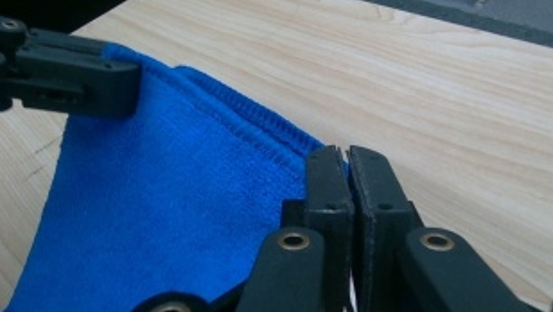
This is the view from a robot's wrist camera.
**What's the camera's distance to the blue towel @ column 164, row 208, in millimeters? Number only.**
167

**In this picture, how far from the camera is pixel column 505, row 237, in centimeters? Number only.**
19.2

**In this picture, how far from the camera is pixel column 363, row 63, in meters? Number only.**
0.306

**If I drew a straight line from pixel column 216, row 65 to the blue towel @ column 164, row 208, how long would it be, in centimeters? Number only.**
20.4

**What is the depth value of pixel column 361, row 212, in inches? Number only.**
3.1

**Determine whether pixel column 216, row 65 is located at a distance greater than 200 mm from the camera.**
yes

